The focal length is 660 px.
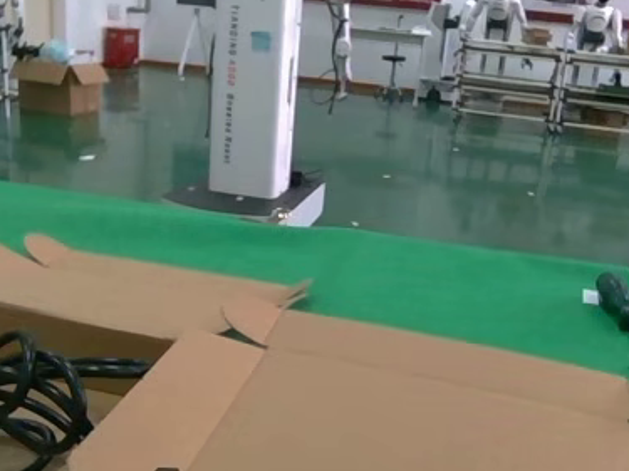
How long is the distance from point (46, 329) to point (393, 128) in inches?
204.00

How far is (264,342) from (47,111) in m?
5.414

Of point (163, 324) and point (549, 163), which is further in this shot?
point (549, 163)

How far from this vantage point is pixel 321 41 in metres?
5.959

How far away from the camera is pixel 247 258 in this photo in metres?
0.724

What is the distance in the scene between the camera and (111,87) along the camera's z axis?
641.3 centimetres

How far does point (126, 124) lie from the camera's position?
508.1cm

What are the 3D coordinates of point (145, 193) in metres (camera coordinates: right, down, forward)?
(-0.913, -0.230, 3.629)

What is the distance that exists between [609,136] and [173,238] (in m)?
5.960

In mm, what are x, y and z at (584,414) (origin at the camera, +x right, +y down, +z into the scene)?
(164, 109, 391)

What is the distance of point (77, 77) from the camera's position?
17.486 feet

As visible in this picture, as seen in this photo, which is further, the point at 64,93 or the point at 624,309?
the point at 64,93

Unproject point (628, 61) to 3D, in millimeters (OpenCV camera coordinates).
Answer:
(2811, -1566, 5642)

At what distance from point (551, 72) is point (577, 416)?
6186 millimetres

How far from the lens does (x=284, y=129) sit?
2.615 metres

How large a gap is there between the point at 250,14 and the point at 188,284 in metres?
2.009

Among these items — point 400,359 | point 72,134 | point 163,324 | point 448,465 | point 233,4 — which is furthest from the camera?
point 72,134

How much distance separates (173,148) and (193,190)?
6.512 ft

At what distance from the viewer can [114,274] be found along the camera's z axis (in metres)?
0.657

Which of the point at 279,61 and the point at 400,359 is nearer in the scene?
the point at 400,359

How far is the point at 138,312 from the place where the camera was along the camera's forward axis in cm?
51.0

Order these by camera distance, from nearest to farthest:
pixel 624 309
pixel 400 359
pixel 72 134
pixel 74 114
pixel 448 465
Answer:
1. pixel 448 465
2. pixel 400 359
3. pixel 624 309
4. pixel 72 134
5. pixel 74 114

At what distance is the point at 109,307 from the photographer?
51.4 centimetres
